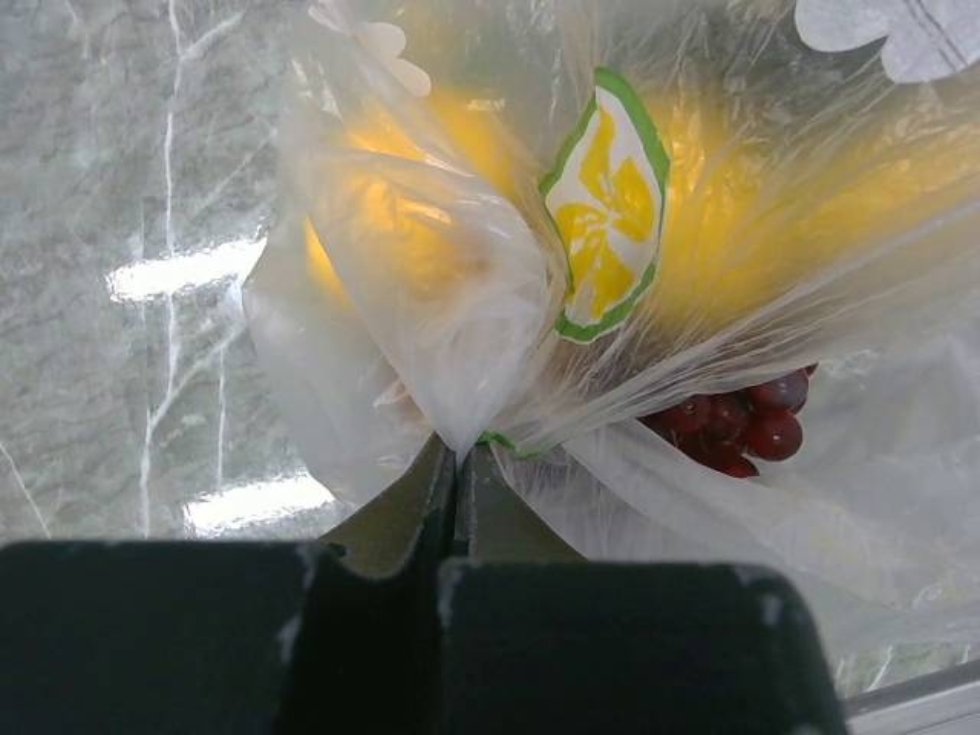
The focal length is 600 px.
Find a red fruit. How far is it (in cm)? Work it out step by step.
Pixel: (774, 435)
Edge pixels: (743, 436), (801, 436)
Size in the image = 801 − 743 = 58 px
Real size ≈ 2.3 cm
Depth = focal length × real size ÷ size in the image = 600 × 2.3 ÷ 58 = 23.8 cm
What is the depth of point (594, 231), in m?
0.213
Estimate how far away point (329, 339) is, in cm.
23.8
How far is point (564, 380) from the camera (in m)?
0.192
